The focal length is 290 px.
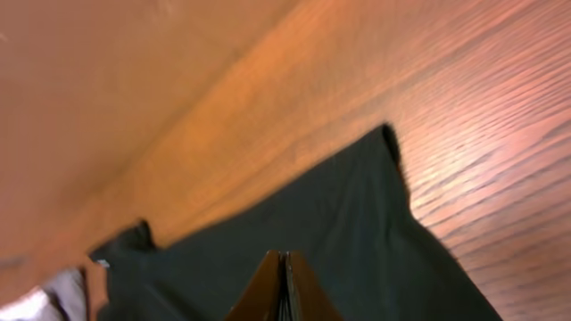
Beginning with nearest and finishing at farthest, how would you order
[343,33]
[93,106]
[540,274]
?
[540,274], [343,33], [93,106]

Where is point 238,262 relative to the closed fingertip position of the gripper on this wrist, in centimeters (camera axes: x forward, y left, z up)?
(25.6, 5.4, -9.1)

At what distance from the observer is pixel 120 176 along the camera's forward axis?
547 mm

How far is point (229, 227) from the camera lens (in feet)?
1.205

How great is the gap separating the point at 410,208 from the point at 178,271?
330 millimetres

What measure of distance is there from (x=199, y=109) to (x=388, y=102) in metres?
0.277

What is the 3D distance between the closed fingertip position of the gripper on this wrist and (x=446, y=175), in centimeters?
19.6

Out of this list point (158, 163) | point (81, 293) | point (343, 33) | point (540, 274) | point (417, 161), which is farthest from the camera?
point (81, 293)

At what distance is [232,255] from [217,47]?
26.3 centimetres

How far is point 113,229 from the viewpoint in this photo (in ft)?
1.765

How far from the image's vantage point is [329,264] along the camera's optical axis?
0.284 m

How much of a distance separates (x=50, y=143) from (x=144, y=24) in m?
0.243

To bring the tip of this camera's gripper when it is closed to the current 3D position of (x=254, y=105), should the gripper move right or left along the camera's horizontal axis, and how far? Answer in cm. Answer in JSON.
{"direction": "left", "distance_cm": 3.6}

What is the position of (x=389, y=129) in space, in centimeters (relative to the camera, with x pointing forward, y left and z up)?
(26.7, -9.8, 2.7)

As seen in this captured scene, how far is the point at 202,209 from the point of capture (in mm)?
401

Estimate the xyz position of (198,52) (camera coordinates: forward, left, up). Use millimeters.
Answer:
(364, 107, 135)

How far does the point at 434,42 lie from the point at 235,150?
0.250 m

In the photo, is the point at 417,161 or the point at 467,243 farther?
the point at 417,161

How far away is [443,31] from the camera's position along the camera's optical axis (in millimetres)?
250

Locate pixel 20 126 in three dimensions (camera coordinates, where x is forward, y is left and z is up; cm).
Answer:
(35.8, 32.7, 4.1)

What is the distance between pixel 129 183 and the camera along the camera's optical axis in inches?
20.64

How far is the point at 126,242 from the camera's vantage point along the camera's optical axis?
1.605ft

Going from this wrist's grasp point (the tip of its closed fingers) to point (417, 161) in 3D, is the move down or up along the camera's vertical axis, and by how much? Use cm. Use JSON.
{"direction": "up", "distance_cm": 3.3}

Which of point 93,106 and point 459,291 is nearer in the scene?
point 459,291

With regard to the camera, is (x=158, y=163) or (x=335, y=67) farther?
(x=158, y=163)

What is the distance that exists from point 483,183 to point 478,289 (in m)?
0.079

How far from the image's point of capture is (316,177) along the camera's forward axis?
0.304m
